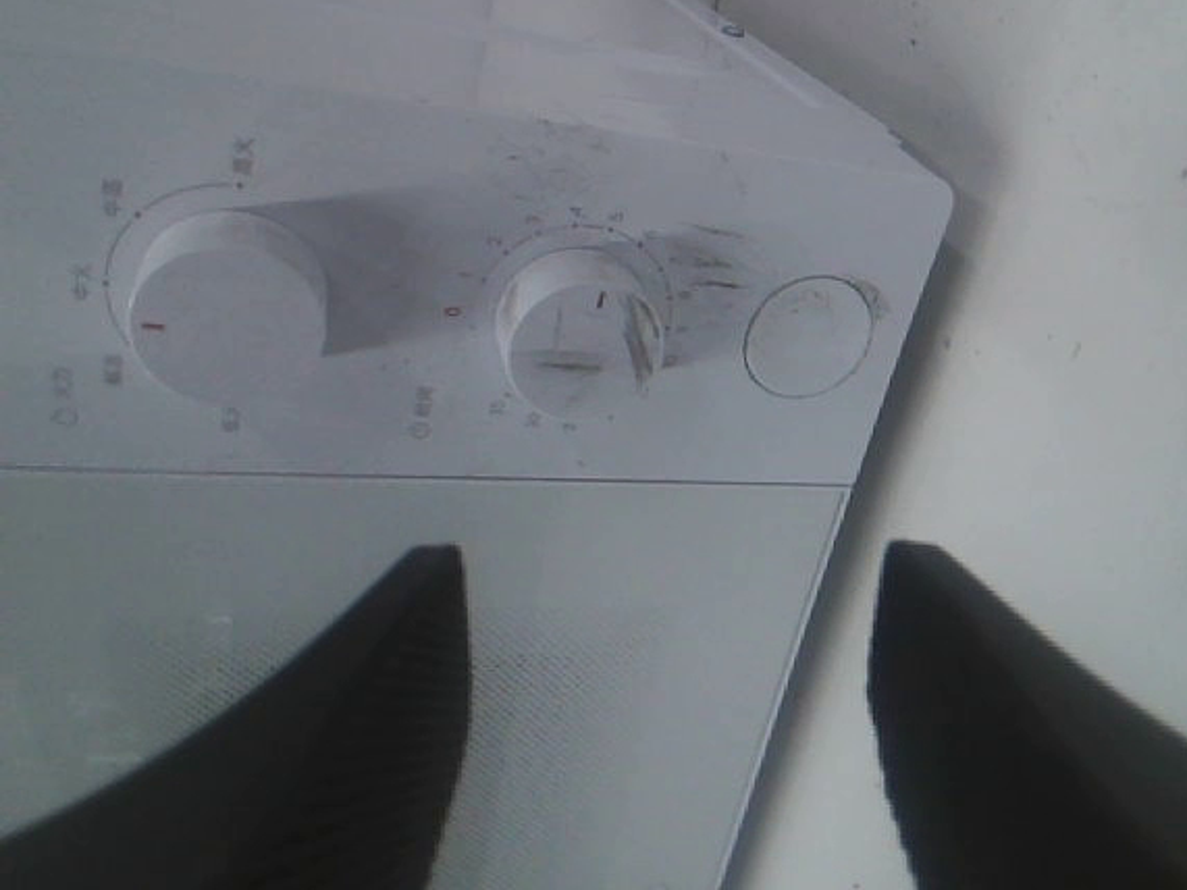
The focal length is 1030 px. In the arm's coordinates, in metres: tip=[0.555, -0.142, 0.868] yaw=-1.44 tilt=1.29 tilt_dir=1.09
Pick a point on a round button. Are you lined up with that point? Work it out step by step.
Round button: pixel (813, 337)
Where the gripper would land if it went straight down: right of the picture
Gap right in the picture ≈ -0.114 m
Gap up in the picture ≈ 0.065 m
Picture right, in the arm's axes = (cos(yaw), sin(yaw)) = (cos(-1.44), sin(-1.44)) = (0.130, -0.991)
Picture up, in the arm's axes = (-sin(yaw), cos(yaw)) = (0.991, 0.130)
Move = gap right · picture right + gap up · picture up = -0.114 · (0.130, -0.991) + 0.065 · (0.991, 0.130) = (0.050, 0.121) m
New position = tip + move = (0.555, -0.142) + (0.050, 0.121) = (0.605, -0.021) m
Length of the move = √(0.050² + 0.121²) = 0.131 m
Lined up (within 0.02 m)? 0.131 ≥ 0.02, so no
